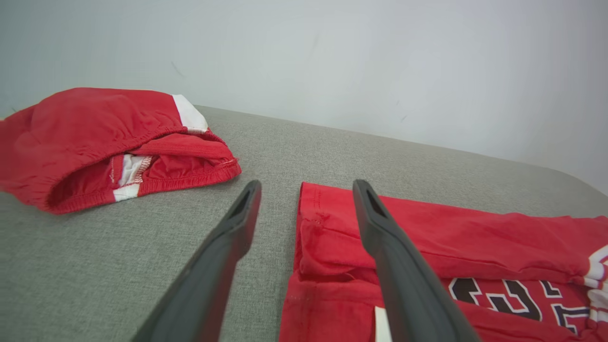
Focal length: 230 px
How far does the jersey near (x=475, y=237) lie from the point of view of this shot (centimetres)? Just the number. 20.2
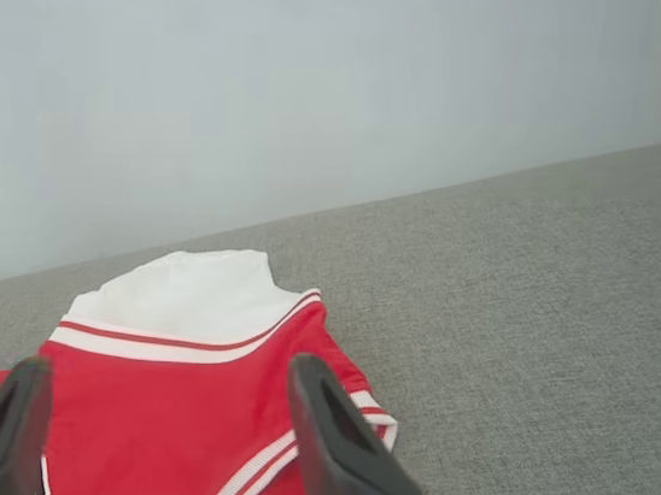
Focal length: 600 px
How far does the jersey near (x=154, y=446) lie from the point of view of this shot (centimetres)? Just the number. 23.0
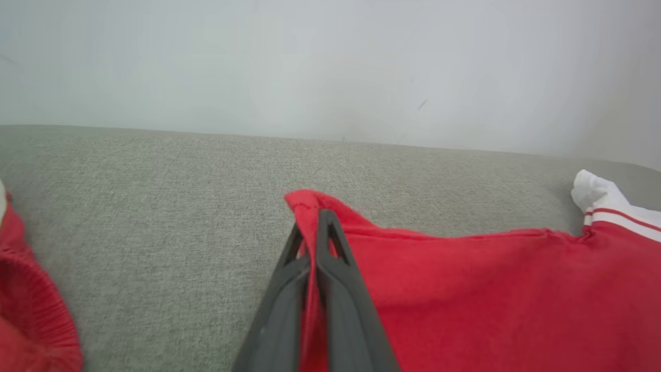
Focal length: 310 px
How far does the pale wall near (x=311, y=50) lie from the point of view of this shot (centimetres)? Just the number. 39.9
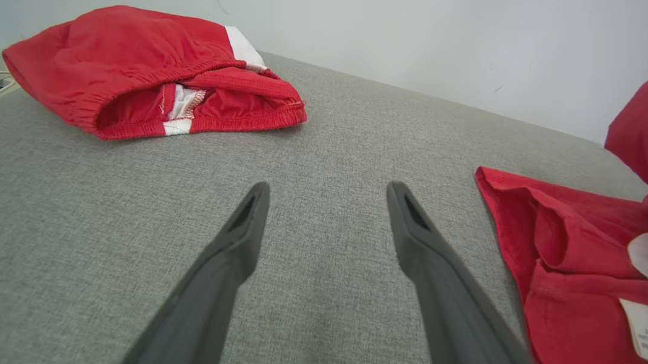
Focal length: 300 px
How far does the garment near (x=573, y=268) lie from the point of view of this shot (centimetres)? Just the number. 16.5
